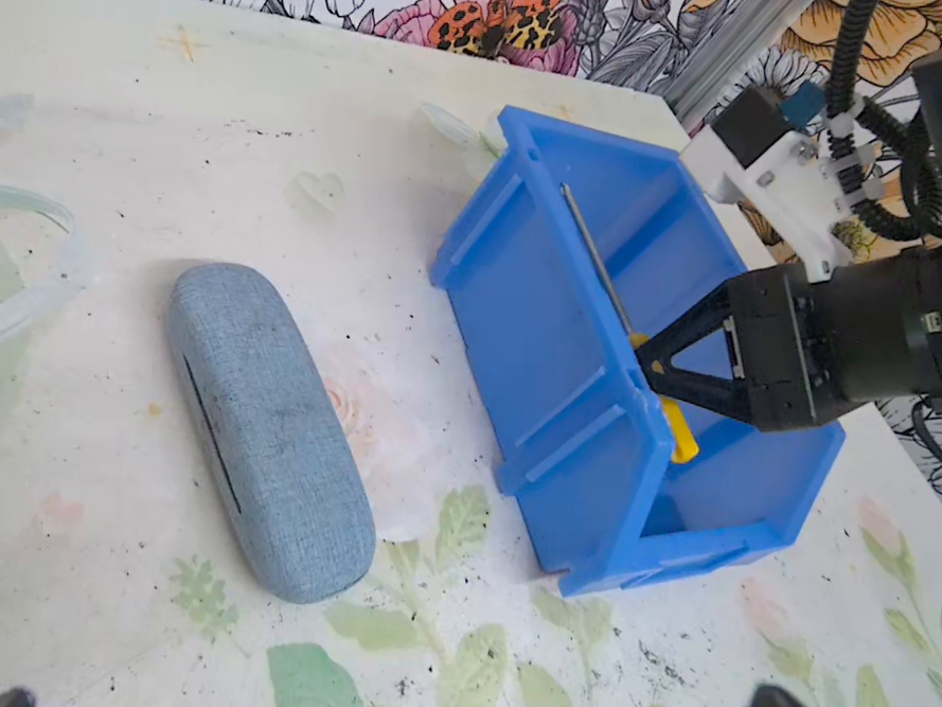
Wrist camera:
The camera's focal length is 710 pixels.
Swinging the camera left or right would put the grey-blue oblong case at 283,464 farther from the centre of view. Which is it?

Right

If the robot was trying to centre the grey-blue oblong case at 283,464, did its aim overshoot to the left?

No

